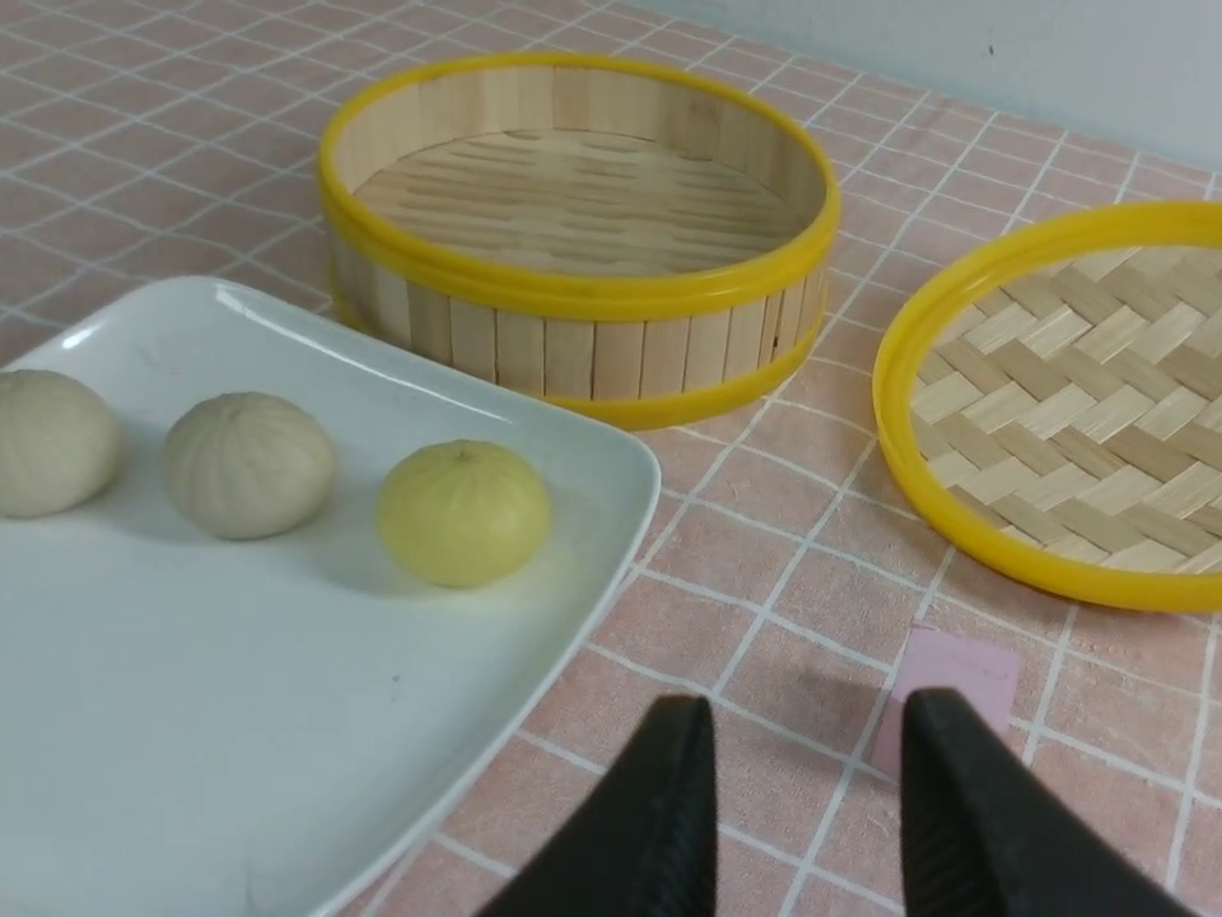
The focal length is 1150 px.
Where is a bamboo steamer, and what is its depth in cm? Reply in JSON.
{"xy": [584, 208], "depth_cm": 55.0}
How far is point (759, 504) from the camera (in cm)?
44.0
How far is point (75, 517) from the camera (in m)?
0.388
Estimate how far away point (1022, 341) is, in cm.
51.3
